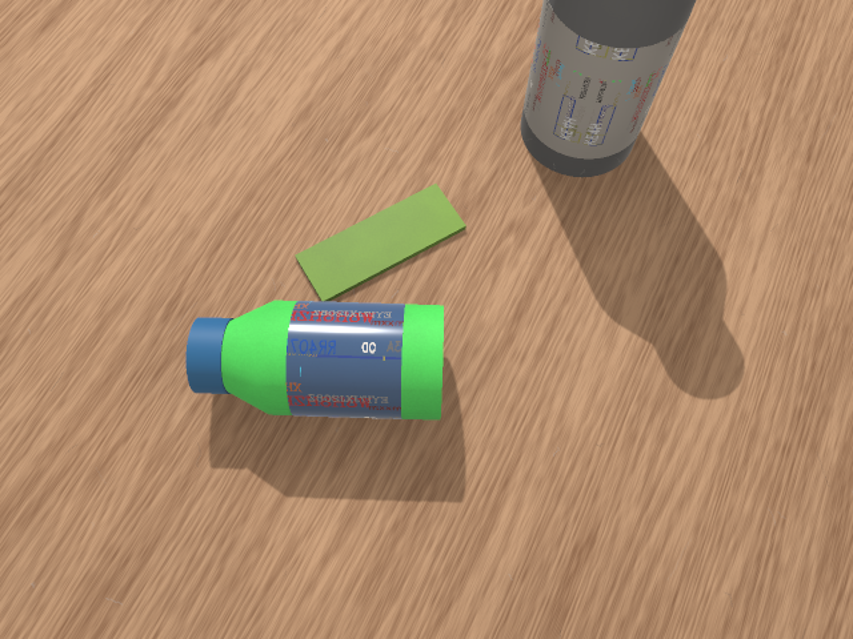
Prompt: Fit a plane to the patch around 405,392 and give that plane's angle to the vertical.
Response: 40°.

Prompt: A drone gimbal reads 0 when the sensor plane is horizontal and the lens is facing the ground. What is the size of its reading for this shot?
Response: 23°.

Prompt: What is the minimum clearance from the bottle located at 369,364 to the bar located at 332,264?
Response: 16 mm.

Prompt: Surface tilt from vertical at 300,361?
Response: 67°.

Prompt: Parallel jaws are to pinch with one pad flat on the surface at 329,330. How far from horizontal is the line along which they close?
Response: 82°.

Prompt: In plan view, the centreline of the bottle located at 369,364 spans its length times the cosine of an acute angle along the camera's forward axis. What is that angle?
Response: 89°.

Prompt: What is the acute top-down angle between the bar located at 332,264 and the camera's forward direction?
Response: 59°.

